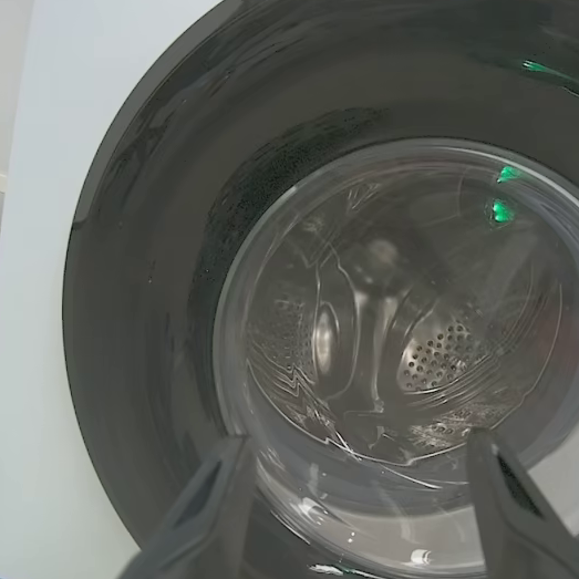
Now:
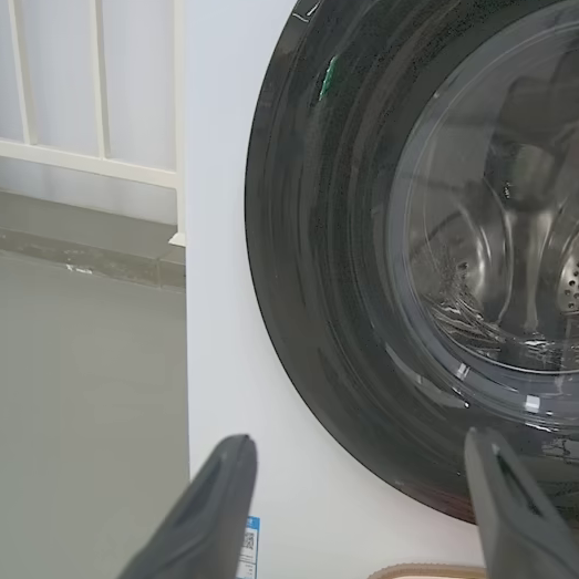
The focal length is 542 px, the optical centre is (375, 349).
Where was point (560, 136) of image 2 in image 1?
[410, 238]
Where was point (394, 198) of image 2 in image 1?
[244, 268]
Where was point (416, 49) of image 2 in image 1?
[280, 132]
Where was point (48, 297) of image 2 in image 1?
out of view
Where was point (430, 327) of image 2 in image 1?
[268, 397]
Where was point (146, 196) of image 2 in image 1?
out of view
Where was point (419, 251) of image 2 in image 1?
[264, 322]
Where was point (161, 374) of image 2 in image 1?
out of view
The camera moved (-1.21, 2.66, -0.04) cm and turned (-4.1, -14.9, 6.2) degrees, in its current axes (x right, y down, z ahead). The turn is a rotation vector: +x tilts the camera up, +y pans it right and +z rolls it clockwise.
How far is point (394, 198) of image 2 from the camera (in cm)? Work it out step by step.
Match in image 1: (244, 268)
Lens distortion: small
Corrected for the turn = (244, 268) rotated by (4.1, 14.9, -6.2) degrees = (377, 238)
Shift in y = 238 − 198 = 40 px
Pixels from centre = 238 − 349 = -111 px
Depth = (focal length × move down − pixels from centre × move ahead) ÷ shift = (542 × 2.66 − (-111) × (-0.04)) ÷ 40 = (1441.72 − 4.44) ÷ 40 = 1437.28 ÷ 40 = 35.9 cm
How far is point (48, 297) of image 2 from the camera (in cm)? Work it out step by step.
Match in image 1: out of view, so can't triangulate
Depth ≈ 94.6 cm
